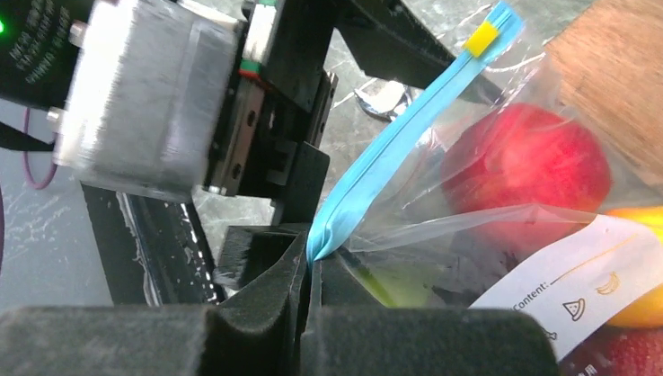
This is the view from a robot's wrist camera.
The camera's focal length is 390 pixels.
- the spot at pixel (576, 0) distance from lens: 29.1 cm.
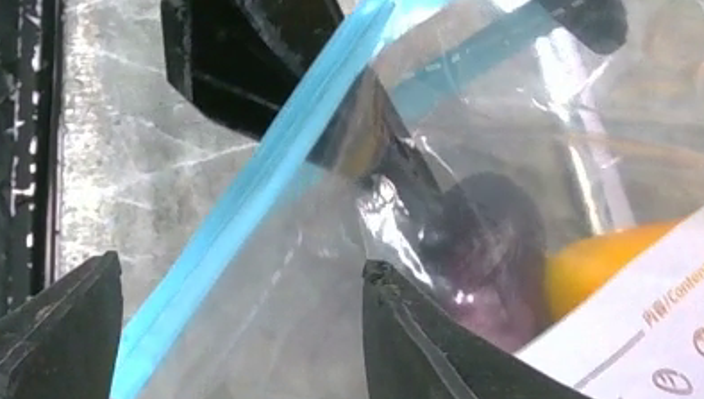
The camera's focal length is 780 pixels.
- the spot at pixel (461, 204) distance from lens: 21.4 cm.
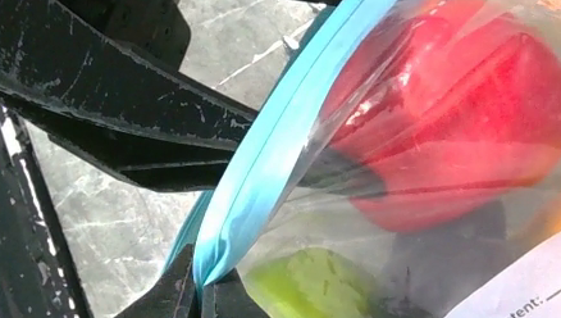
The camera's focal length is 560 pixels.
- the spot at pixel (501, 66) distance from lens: 16.4 cm.
